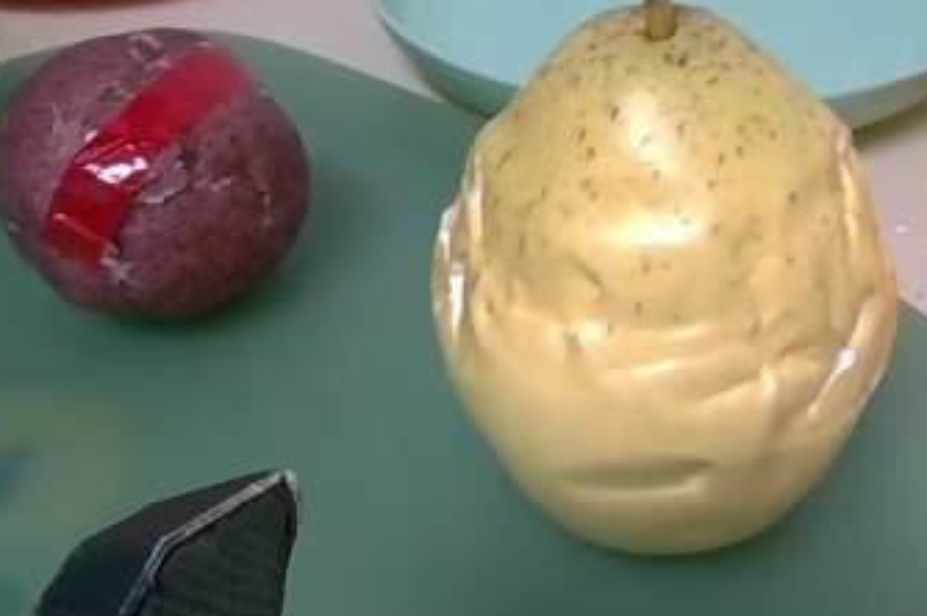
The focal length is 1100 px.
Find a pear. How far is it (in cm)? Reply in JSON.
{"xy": [661, 281], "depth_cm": 14.0}
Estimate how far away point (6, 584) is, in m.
0.185
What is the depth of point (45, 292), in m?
0.243
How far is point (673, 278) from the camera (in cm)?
14.0
